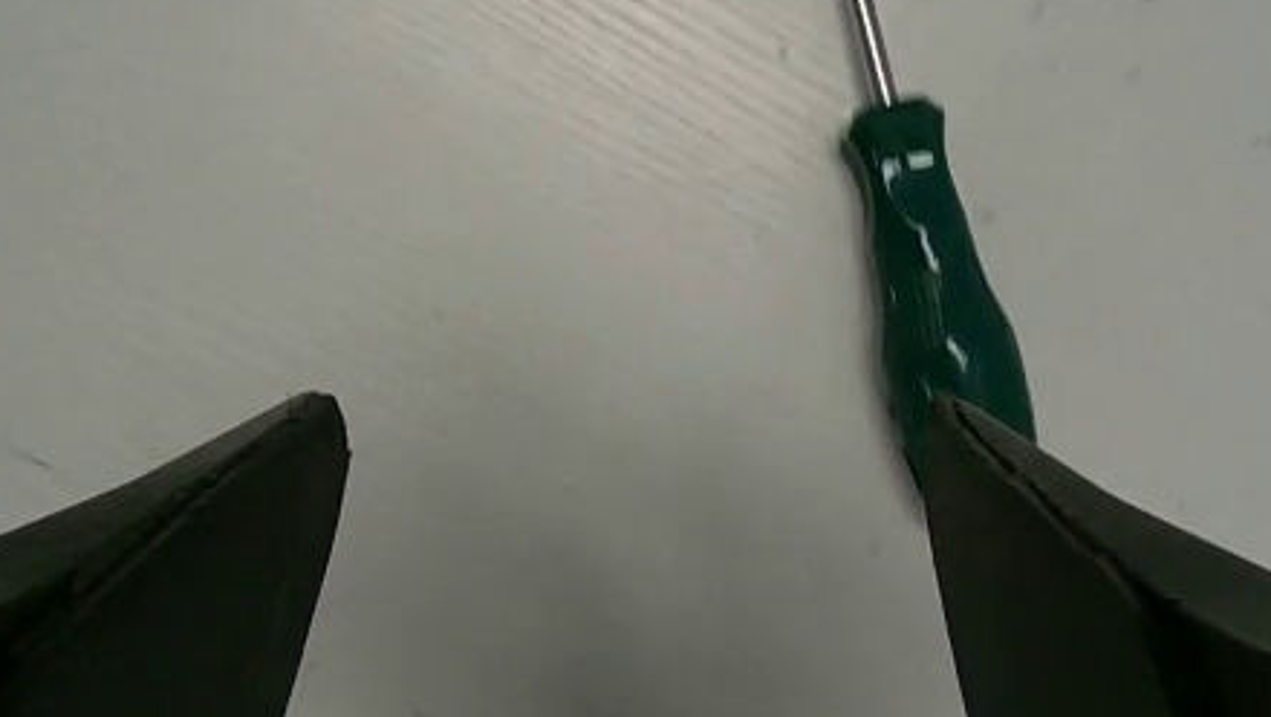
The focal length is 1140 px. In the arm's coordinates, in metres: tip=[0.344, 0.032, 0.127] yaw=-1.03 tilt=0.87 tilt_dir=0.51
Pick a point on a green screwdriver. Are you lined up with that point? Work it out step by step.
Green screwdriver: pixel (946, 331)
Going straight down, the gripper lands at: (634, 360)
Offset right in the image ≈ 0.067 m
Offset up in the image ≈ 0.007 m
Image right, in the arm's axes = (cos(yaw), sin(yaw)) = (cos(-1.03), sin(-1.03)) = (0.515, -0.857)
Image up, in the arm's axes = (-sin(yaw), cos(yaw)) = (0.857, 0.515)
Move = offset right × image right + offset up × image up = 0.067 × (0.515, -0.857) + 0.007 × (0.857, 0.515) = (0.041, -0.054) m
Goal = tip + move = (0.344, 0.032) + (0.041, -0.054) = (0.385, -0.022) m
Length of the move = √(0.041² + (-0.054)²) = 0.068 m
Lined up (within 0.02 m)? 0.068 ≥ 0.02, so no
